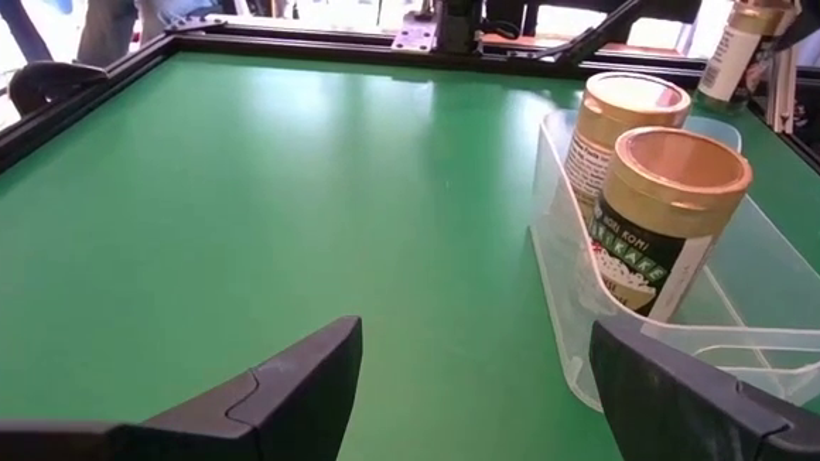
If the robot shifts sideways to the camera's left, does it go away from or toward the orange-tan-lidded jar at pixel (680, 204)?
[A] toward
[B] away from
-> B
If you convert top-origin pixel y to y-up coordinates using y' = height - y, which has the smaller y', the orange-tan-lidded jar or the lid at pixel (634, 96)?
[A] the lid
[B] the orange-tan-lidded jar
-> B
